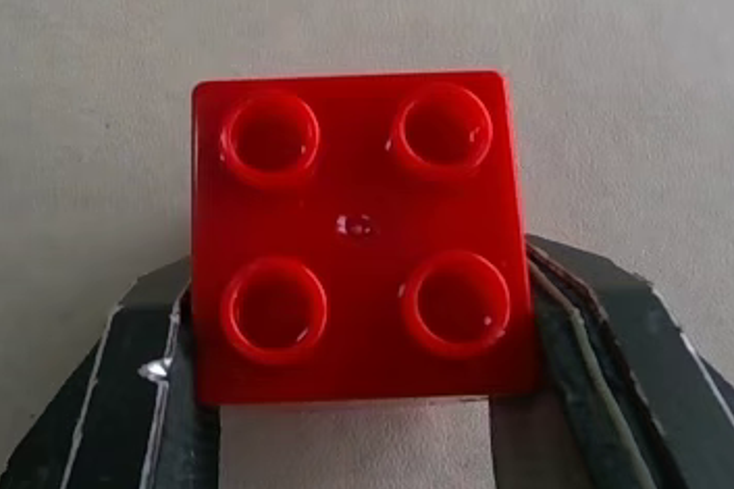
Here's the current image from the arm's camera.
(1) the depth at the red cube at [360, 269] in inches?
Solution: 3 inches.
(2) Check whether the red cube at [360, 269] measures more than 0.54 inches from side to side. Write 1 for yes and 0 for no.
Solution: 1
